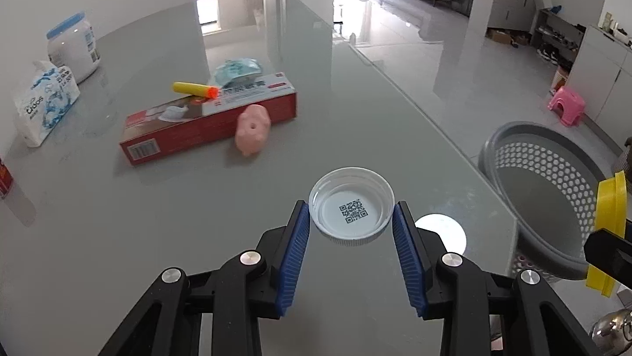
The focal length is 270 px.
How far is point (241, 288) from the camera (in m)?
0.062
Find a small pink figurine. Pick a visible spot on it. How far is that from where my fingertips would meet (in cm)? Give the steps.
Where the fingertips would meet: pixel (350, 210), depth ≈ 13.1 cm
Small pink figurine: pixel (254, 122), depth ≈ 25.1 cm
Ahead = object depth - fingertip depth = 25.1 - 13.1 = 12.0 cm
Right of the fingertips ≈ -9.4 cm
Down from the fingertips ≈ -5.2 cm
Straight-line distance = sqrt(ahead^2 + right^2 + down^2) = sqrt(12.0^2 + (-9.4)^2 + (-5.2)^2) = 16.1 cm
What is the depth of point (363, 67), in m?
0.423
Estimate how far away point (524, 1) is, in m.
2.906
